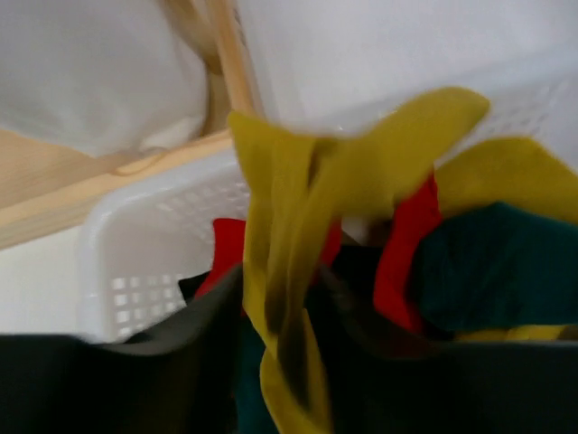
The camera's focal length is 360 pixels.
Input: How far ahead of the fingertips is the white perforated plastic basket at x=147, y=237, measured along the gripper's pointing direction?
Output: approx. 0.064 m
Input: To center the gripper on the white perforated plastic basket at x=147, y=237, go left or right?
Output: left
